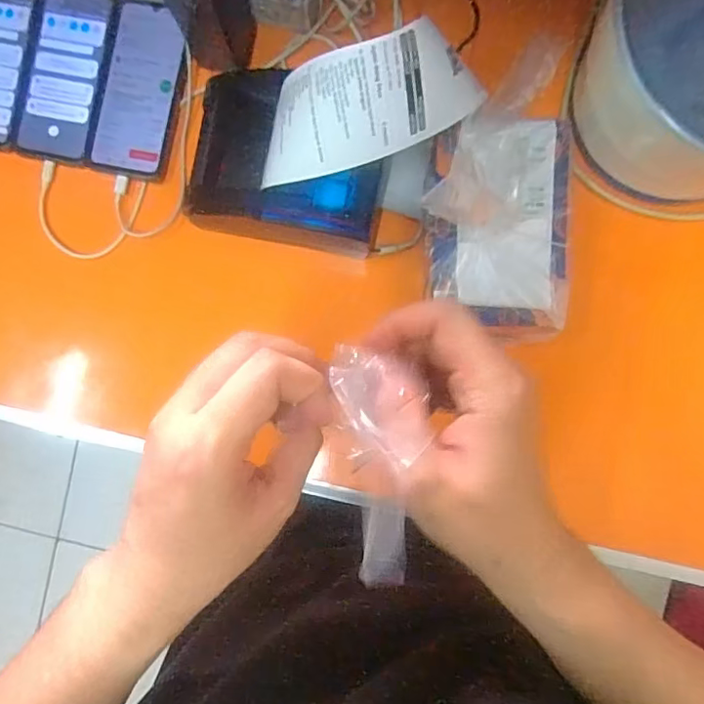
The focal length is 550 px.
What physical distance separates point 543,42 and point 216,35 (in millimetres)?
288

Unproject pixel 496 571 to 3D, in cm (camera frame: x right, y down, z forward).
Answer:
(6.5, 10.0, 24.9)

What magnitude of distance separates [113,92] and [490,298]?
0.395 meters

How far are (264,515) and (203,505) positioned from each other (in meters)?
0.033

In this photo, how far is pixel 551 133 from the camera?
464 millimetres

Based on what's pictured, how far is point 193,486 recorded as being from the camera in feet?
0.687

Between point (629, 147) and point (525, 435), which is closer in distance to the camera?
point (525, 435)

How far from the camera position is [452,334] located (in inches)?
9.43

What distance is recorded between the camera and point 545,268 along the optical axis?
1.537ft

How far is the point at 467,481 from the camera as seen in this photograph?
0.235 metres

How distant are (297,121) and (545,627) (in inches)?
14.12

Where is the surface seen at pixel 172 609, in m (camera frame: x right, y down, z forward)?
(-0.079, 0.114, 0.231)

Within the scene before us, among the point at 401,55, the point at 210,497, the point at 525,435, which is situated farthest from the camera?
the point at 401,55

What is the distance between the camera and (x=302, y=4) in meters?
0.488

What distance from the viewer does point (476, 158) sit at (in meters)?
0.436

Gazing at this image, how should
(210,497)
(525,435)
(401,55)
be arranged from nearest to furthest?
(210,497) → (525,435) → (401,55)

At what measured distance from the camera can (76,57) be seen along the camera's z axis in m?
0.512

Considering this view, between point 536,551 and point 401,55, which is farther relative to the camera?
point 401,55

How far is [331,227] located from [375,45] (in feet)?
0.479

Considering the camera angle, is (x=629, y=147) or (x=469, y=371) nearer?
(x=469, y=371)

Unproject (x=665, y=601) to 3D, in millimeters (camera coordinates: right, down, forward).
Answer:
(723, 581, 1295)

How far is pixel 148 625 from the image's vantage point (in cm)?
23.0

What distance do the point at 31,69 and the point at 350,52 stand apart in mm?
338
